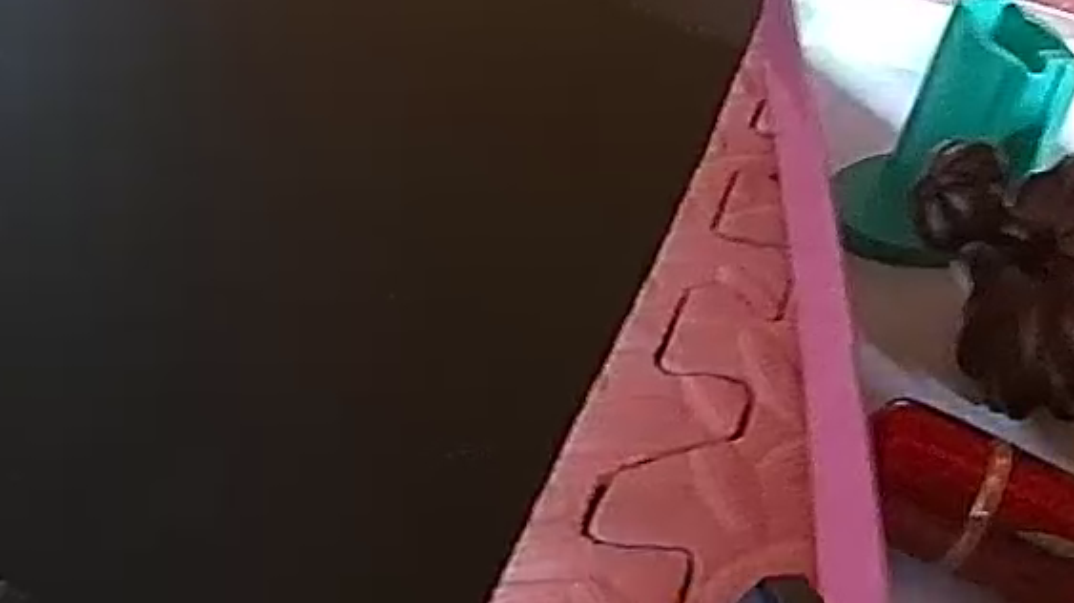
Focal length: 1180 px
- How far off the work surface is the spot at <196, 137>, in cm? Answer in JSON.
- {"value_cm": 0.0}
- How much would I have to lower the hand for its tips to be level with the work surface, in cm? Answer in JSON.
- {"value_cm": 7.0}
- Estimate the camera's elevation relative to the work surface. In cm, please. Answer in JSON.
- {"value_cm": 18.2}
